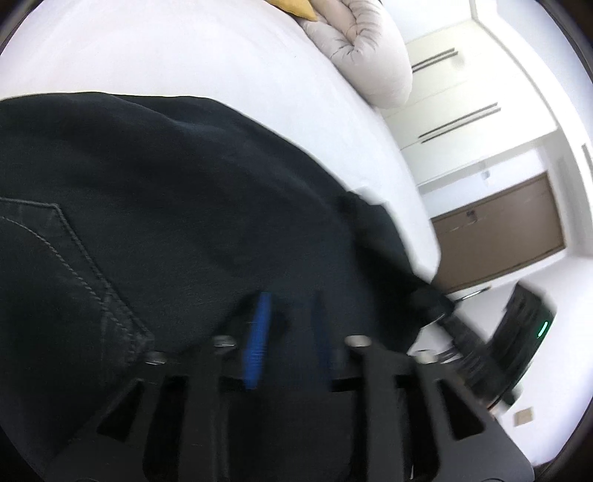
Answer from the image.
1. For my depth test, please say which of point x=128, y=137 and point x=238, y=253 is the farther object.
point x=238, y=253
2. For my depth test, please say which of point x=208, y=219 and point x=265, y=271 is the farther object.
point x=265, y=271
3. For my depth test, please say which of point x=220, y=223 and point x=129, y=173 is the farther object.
point x=220, y=223
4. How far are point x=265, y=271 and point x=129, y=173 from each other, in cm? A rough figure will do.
approx. 11 centimeters
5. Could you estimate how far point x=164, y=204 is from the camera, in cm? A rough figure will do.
approx. 12 centimeters
